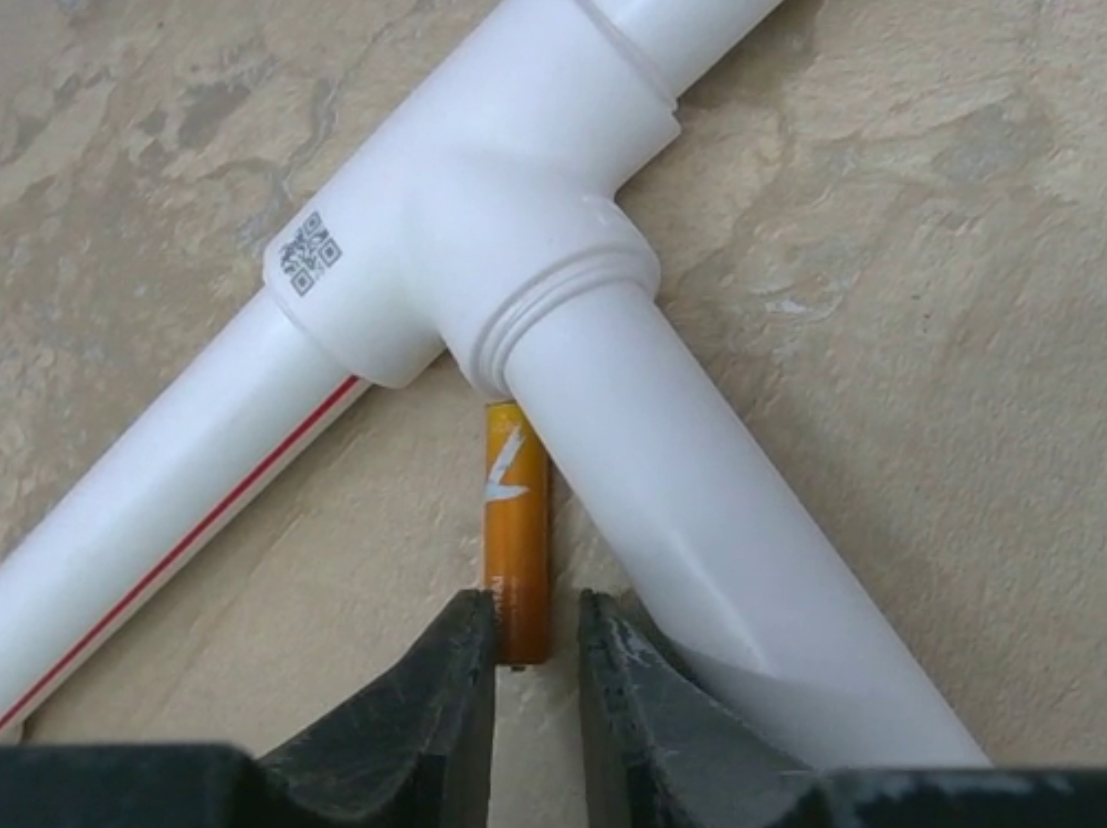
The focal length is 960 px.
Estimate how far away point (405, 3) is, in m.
0.199
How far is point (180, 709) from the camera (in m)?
0.195
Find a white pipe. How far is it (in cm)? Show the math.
Location: (261, 391)
Edges: (47, 516), (136, 605)
Size in pixels = √((136 - 47)² + (605 - 516)²) = 126 px
Actual size ≈ 2.3 cm
Depth = focal length × actual size / size in pixels = 960 × 2.3 / 126 = 17.5 cm
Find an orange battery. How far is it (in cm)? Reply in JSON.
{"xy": [515, 524], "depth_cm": 15.4}
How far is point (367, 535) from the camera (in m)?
0.180
